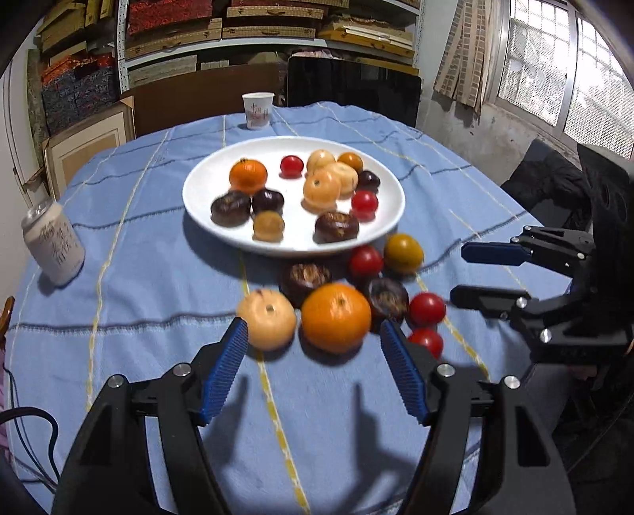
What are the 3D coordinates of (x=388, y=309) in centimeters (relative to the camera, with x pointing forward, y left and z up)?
(17.2, -5.6, -3.6)

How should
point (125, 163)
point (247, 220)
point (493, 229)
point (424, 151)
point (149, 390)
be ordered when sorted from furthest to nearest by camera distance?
point (424, 151) → point (125, 163) → point (493, 229) → point (247, 220) → point (149, 390)

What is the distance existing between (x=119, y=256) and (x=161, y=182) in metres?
0.159

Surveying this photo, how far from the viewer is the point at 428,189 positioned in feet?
1.064

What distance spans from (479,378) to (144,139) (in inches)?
30.95

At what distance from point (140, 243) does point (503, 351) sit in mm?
382

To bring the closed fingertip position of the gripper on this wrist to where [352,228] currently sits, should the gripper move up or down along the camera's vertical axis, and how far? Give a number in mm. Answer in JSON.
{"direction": "up", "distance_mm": 64}

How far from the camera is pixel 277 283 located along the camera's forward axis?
8.03 inches

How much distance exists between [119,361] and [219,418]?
9.5cm

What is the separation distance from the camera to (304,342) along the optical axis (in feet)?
0.552

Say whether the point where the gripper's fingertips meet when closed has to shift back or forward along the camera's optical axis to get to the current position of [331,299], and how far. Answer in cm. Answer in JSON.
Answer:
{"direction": "forward", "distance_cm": 2.0}

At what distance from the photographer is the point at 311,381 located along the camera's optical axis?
14.9cm

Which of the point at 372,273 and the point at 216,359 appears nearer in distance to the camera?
the point at 216,359

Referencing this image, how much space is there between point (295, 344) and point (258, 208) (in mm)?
138

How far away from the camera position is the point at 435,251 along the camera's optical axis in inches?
9.78

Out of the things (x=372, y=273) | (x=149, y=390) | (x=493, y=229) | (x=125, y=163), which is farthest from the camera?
(x=125, y=163)

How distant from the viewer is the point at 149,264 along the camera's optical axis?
0.662 ft

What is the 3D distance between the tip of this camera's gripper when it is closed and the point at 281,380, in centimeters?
5.2

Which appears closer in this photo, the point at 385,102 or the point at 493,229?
the point at 493,229

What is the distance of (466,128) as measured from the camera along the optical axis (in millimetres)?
1214

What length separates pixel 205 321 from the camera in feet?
0.558

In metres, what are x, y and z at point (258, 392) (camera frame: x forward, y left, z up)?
(0.140, 0.036, -0.085)

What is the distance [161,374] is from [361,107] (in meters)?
1.619

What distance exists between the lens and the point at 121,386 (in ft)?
0.187

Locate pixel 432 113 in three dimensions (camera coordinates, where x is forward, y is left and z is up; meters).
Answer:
(1.400, -0.876, 1.091)

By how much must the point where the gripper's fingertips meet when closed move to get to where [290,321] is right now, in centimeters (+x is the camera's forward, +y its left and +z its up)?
(2.4, 1.5, -0.4)

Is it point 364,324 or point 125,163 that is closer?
point 364,324
